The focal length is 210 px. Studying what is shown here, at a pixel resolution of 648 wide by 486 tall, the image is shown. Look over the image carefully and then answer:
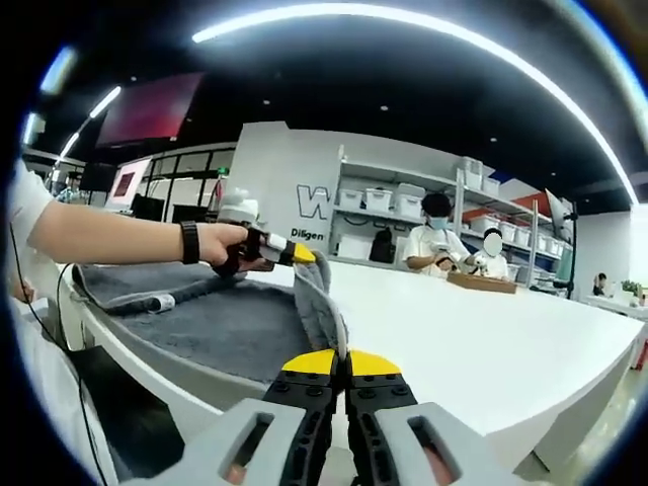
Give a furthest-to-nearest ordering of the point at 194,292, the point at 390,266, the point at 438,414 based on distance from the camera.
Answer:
the point at 390,266 → the point at 194,292 → the point at 438,414

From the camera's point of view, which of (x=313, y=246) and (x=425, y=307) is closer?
(x=425, y=307)

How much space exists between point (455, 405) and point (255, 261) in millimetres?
338

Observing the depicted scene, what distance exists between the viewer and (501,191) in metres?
2.809

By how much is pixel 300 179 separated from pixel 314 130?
867 mm

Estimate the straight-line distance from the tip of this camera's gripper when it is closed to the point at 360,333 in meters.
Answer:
0.141

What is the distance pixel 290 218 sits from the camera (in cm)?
295.0

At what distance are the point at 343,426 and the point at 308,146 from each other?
10.873 ft

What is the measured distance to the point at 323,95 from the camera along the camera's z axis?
2210mm

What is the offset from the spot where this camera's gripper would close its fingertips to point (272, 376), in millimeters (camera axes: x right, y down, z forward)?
(-60, 38, 11)

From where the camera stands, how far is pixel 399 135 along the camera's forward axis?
2826mm

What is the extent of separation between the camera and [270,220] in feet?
9.671

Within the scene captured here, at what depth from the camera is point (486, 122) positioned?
6.213 ft

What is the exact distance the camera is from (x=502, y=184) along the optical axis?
2.798 m

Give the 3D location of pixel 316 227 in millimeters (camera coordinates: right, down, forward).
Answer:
(-275, -358, 2955)

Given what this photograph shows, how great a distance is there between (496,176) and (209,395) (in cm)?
421.6

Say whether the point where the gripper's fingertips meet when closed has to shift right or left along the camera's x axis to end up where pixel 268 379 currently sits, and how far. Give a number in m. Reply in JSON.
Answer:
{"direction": "left", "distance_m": 0.061}

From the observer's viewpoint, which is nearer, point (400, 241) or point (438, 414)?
point (438, 414)

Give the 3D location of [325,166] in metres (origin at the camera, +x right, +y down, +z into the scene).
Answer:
(-0.155, -1.253, 2.921)

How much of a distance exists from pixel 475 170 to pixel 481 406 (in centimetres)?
298.2

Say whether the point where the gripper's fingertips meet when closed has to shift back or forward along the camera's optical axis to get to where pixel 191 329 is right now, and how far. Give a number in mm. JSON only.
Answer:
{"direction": "forward", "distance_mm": 45}

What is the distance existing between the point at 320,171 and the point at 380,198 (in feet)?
3.692

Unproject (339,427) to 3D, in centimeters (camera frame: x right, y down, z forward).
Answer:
(0.2, 10.5, 9.7)

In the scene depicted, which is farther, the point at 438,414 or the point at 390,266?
the point at 390,266

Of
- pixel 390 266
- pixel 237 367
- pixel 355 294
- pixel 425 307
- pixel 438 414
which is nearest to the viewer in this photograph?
pixel 438 414

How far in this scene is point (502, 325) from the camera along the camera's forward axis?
12.36 inches

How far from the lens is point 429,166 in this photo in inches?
113.46
